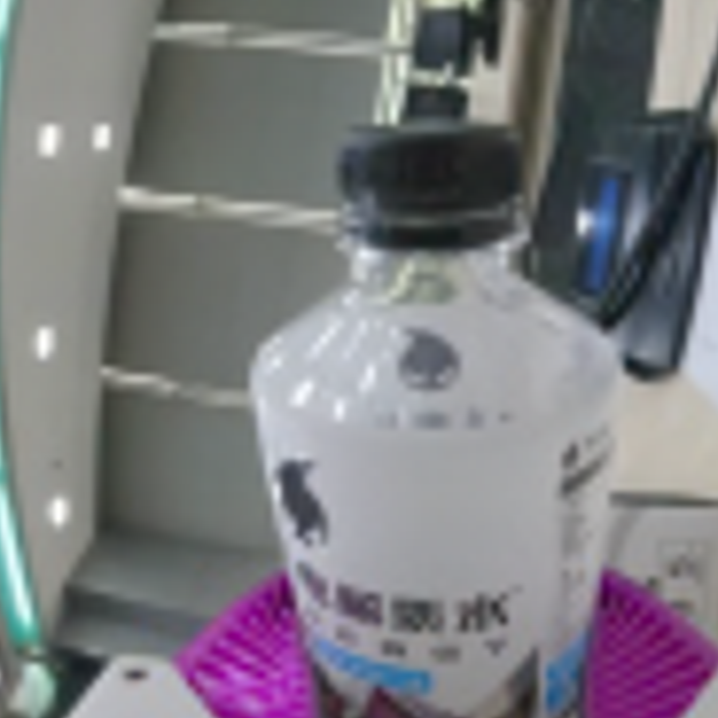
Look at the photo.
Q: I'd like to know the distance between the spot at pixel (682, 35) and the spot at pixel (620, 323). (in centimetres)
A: 26.3cm
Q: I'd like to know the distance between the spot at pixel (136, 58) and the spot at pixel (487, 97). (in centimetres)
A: 371.9cm
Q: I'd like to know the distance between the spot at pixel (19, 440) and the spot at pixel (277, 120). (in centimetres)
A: 293.1cm
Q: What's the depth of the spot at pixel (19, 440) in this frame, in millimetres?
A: 3806mm
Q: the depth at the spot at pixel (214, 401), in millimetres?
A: 5232mm
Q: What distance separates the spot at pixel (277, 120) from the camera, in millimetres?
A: 4897mm
